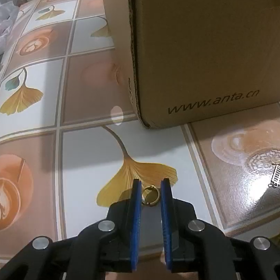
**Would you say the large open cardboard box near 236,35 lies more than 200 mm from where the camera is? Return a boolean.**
false

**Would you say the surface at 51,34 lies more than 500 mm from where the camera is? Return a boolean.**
false

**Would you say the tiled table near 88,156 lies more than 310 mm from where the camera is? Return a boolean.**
false

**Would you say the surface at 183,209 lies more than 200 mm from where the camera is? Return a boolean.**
false

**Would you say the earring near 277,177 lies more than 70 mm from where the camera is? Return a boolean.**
true

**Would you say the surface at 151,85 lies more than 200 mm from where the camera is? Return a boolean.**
false

